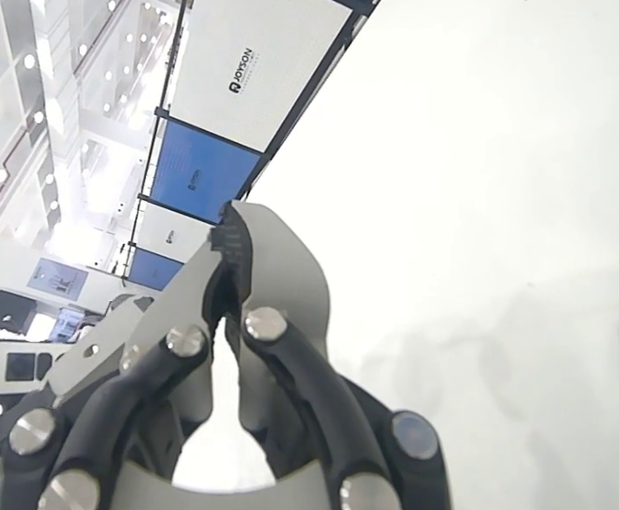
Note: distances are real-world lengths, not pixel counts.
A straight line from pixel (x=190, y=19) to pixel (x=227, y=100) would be 0.60 meters long.
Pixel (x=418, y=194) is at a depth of 0.25 meters.
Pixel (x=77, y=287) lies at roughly 4.37 meters from the camera.
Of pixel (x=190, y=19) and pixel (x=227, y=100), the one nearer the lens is pixel (x=190, y=19).
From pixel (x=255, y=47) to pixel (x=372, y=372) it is 2.61 meters.
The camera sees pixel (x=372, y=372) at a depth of 0.23 meters.
